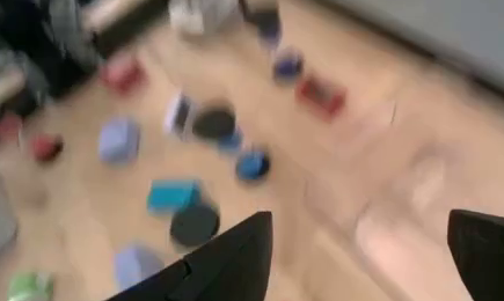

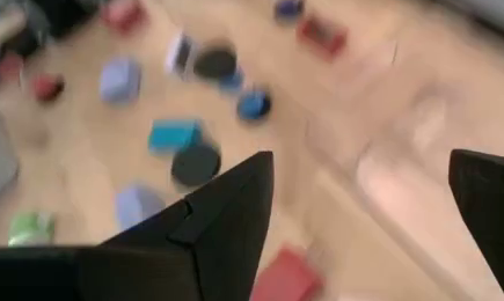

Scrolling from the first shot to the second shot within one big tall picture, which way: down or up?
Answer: Down
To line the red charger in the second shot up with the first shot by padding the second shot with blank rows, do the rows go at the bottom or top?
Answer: Top
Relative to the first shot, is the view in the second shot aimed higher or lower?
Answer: Lower
